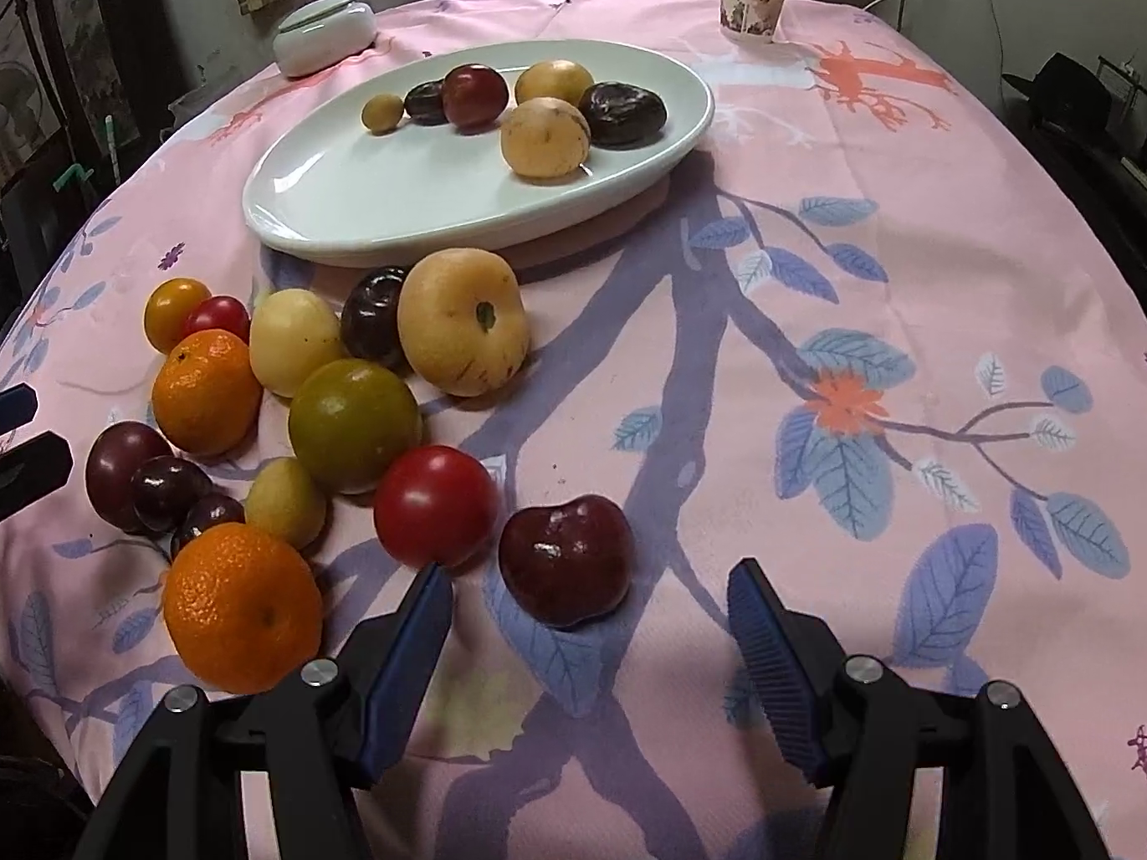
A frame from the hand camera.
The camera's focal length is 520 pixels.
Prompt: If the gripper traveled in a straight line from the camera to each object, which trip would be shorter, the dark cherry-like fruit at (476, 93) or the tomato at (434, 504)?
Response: the tomato

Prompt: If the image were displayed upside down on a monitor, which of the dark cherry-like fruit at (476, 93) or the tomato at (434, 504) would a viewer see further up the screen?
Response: the tomato

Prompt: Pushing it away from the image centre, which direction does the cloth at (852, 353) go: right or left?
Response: right

